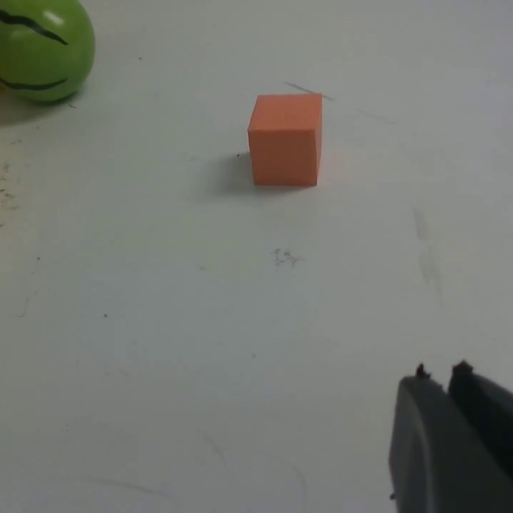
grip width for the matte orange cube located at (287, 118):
3.6 centimetres
